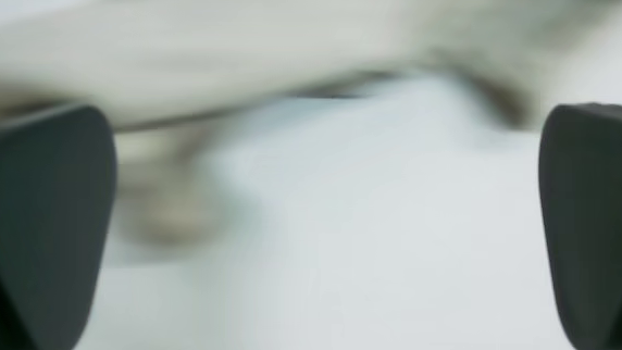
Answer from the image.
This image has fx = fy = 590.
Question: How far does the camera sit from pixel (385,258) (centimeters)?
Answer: roughly 23 cm

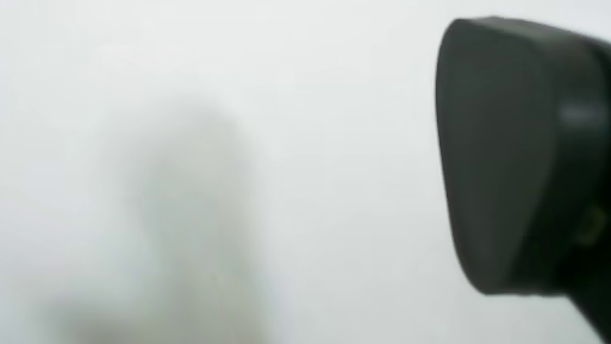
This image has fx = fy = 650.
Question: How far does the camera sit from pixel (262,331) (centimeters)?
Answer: roughly 17 cm

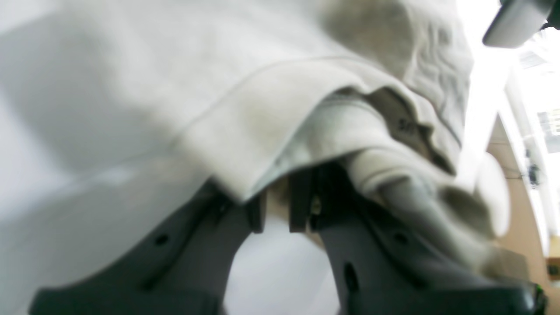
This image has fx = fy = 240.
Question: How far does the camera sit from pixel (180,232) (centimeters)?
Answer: roughly 6 cm

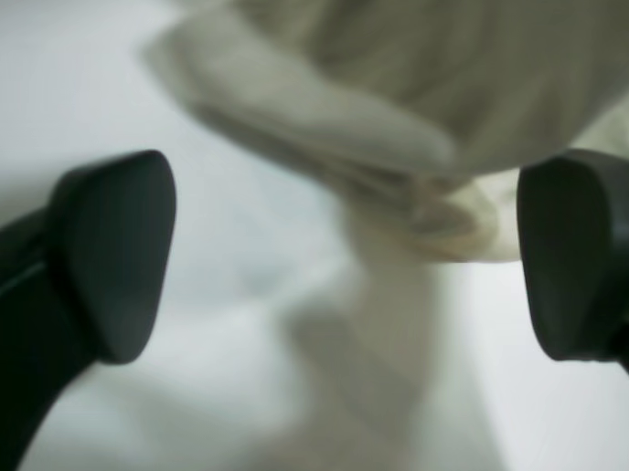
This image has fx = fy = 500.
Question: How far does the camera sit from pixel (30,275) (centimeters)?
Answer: roughly 7 cm

